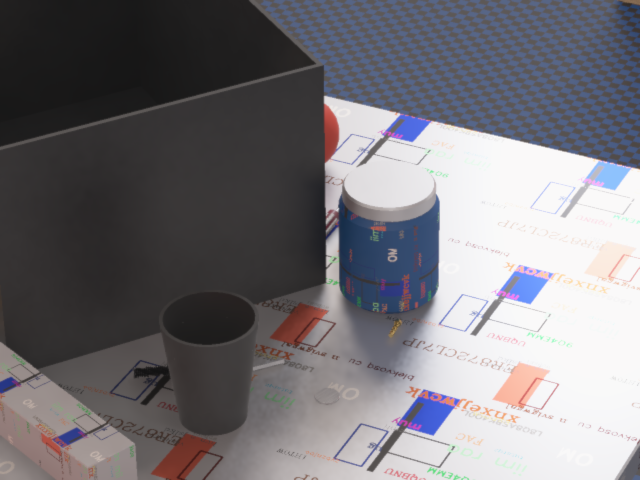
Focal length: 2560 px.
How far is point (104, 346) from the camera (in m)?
2.179
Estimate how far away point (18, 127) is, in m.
2.489
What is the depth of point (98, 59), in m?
2.515
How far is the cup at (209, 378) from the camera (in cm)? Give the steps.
Actual span ≈ 11.8 cm
Endpoints: (209, 290), (209, 435)
Span in the image = 435 - 290 = 145 px
Distance from the camera = focal length × actual span / span in the image = 2560 × 11.8 / 145 = 208.3 cm
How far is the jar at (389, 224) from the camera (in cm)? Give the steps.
Actual span ≈ 13.3 cm
Endpoints: (389, 160), (389, 313)
Span in the image = 313 - 160 = 153 px
Distance from the camera = focal length × actual span / span in the image = 2560 × 13.3 / 153 = 222.5 cm
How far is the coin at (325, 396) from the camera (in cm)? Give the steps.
Actual span ≈ 2.1 cm
Endpoints: (314, 396), (339, 396)
Span in the image = 339 - 314 = 25 px
Distance from the camera = focal length × actual span / span in the image = 2560 × 2.1 / 25 = 215.0 cm
